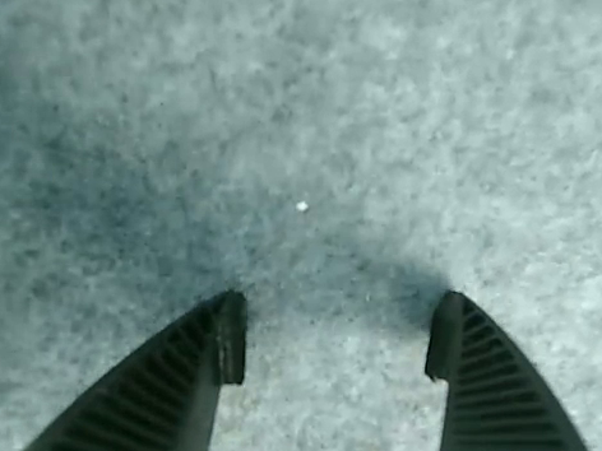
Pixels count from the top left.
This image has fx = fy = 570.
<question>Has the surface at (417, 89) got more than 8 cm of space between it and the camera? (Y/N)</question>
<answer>Y.</answer>
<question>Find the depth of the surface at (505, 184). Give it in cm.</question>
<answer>It's roughly 11.5 cm from the lens.</answer>
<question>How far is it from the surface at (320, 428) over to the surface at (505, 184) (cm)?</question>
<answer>Just about 6.5 cm.</answer>
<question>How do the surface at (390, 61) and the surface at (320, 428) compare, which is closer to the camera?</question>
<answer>That's the surface at (390, 61).</answer>
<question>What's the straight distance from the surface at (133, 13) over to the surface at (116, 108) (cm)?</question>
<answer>I get 1.7 cm.</answer>
